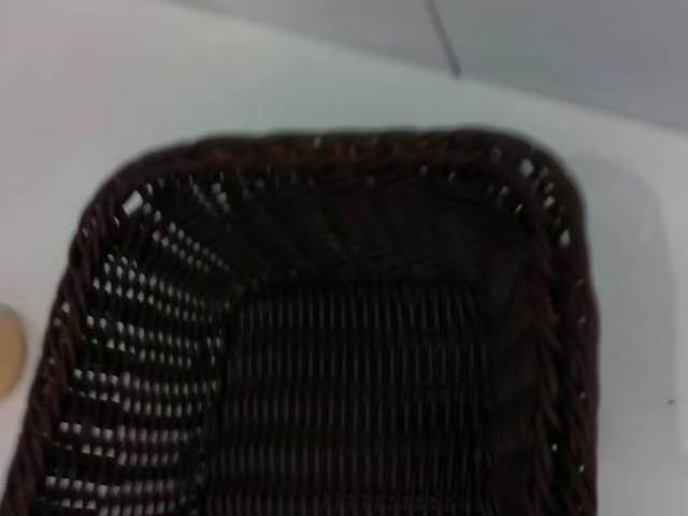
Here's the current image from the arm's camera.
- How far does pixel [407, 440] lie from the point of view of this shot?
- 13.0 in
